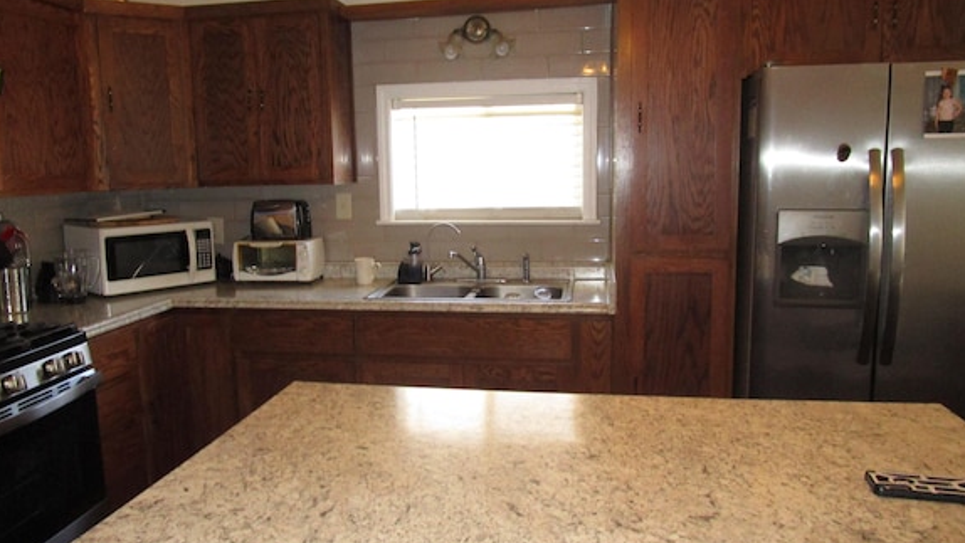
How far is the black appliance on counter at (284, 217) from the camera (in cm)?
331.4
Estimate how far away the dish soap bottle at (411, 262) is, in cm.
328.9
